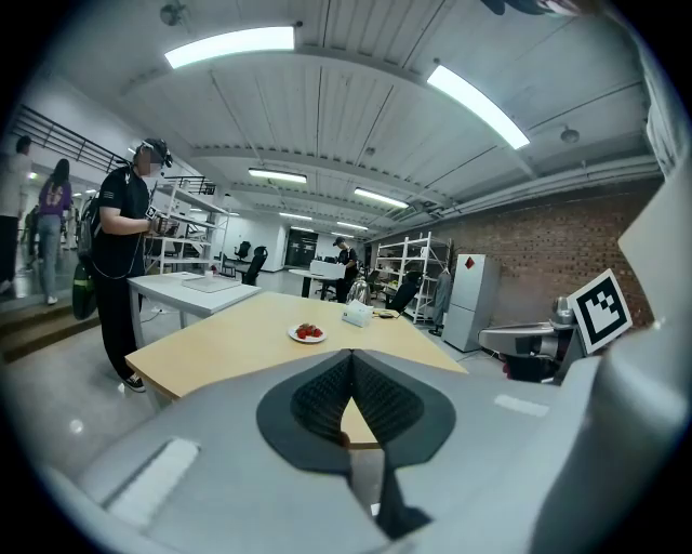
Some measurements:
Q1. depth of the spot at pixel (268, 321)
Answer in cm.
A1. ~64.5 cm

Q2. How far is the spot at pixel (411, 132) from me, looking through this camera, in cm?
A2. ~167.8 cm

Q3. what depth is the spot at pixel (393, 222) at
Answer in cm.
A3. ~493.5 cm

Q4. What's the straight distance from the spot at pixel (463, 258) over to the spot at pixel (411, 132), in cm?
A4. ~202.5 cm

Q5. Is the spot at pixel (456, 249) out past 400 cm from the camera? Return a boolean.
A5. false

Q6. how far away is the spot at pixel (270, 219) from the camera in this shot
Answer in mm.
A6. ~5108 mm

